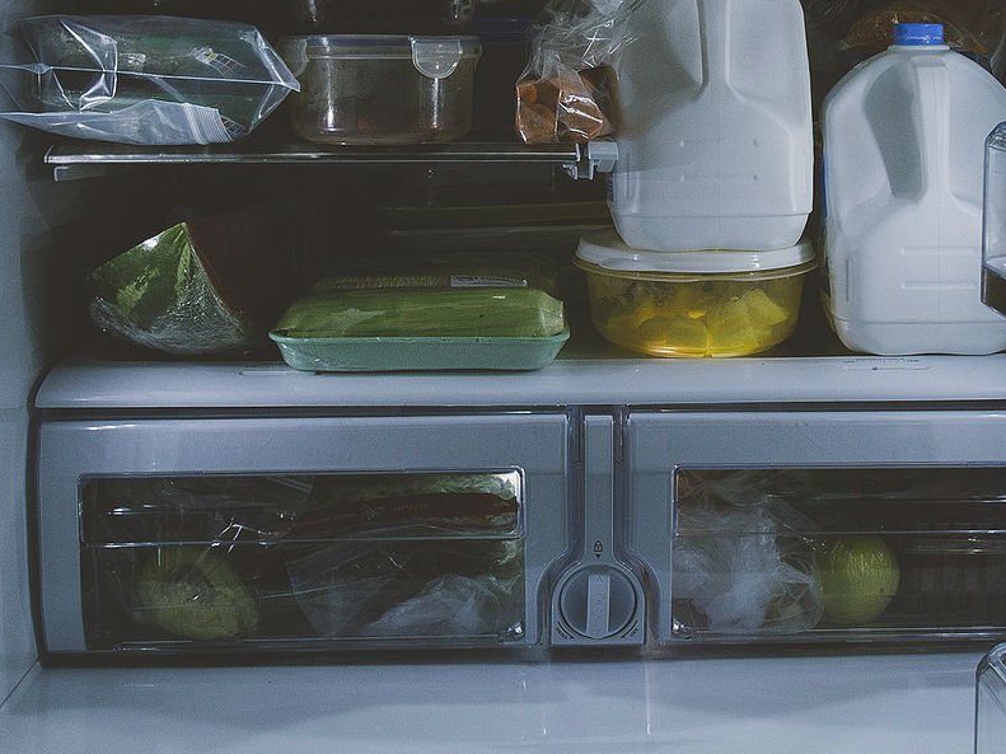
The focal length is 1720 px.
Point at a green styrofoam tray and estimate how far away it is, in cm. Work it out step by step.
Pixel: (417, 355)
Opposite edges: (284, 355), (567, 342)
Apparent size = sqrt((567 - 284)**2 + (355 - 342)**2) = 283 px
Real size ~ 24.5 cm
Depth = focal length * real size / apparent size = 1720 * 24.5 / 283 = 148.9 cm
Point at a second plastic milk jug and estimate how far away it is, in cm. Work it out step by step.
Pixel: (912, 200)
Opposite edges: (912, 24), (912, 352)
Apparent size = 352 - 24 = 328 px
Real size ~ 29.5 cm
Depth = focal length * real size / apparent size = 1720 * 29.5 / 328 = 154.7 cm
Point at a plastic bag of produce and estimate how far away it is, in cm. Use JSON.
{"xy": [143, 78], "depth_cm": 144.2}
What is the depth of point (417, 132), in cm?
151.1
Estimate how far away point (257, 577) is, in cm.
146.8
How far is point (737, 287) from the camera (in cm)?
157.7
